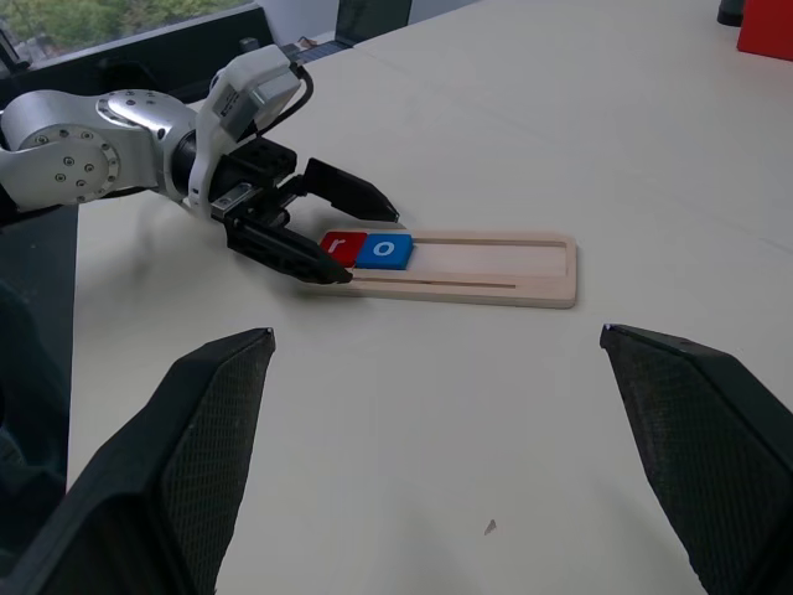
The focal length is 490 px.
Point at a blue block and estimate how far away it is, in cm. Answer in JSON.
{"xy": [387, 251], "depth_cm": 30.3}
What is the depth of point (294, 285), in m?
0.306
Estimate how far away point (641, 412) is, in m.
0.090
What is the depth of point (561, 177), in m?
0.346
